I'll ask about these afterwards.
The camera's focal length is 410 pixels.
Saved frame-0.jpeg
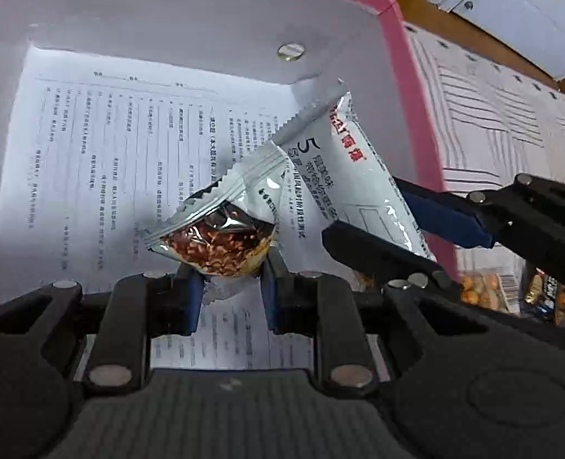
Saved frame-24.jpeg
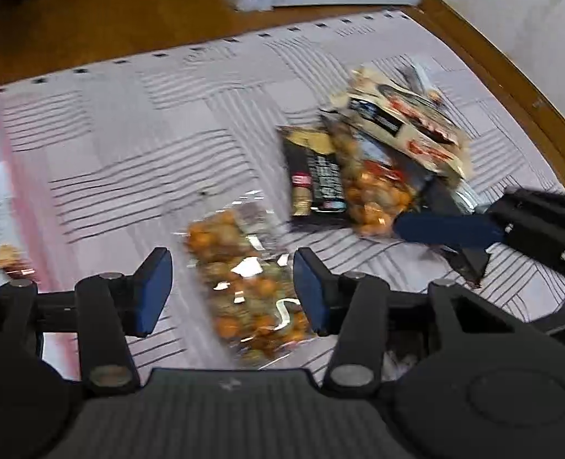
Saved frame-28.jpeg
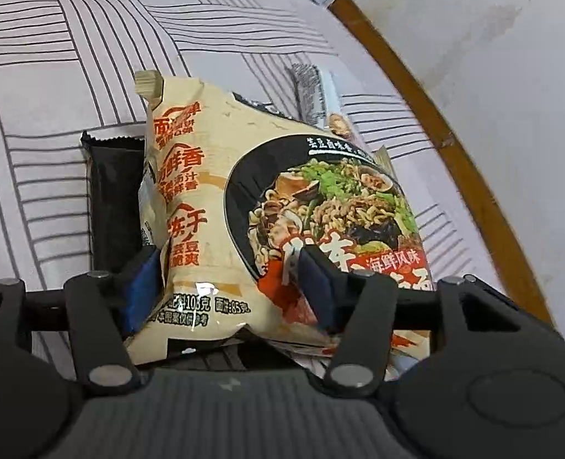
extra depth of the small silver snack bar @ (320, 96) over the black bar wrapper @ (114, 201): 0.108 meters.
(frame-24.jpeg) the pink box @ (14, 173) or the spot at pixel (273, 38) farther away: The spot at pixel (273, 38).
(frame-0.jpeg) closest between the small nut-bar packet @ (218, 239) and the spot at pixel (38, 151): The small nut-bar packet @ (218, 239).
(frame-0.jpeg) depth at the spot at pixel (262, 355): 0.239 meters.
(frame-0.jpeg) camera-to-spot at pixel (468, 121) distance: 0.384 meters.
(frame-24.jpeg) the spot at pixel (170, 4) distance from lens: 1.283 meters.
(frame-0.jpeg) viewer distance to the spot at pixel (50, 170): 0.202 meters.
